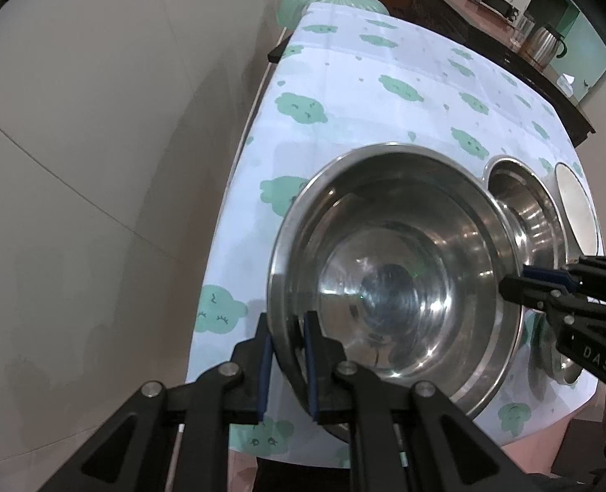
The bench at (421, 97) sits 0.30 metres from the camera.
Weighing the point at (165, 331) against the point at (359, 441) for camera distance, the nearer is the point at (359, 441).
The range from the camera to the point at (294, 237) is 0.12 metres.
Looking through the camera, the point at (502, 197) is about 0.24 metres away.
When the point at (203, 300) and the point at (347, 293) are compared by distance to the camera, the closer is the point at (347, 293).
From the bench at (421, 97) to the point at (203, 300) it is 0.38 metres.
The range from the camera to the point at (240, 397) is 0.07 metres.
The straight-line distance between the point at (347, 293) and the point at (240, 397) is 0.11 metres.
